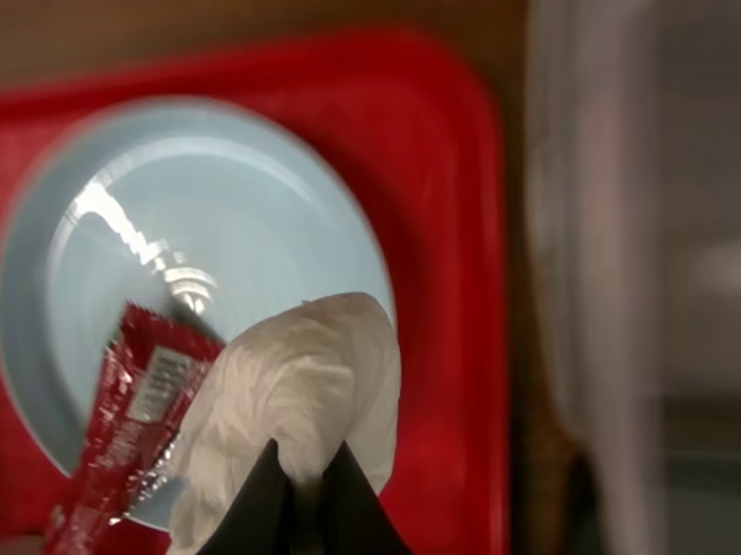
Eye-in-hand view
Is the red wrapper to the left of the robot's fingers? yep
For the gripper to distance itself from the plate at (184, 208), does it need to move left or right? right
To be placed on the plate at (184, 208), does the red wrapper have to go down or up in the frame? up
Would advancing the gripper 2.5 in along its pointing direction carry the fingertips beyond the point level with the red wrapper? nope
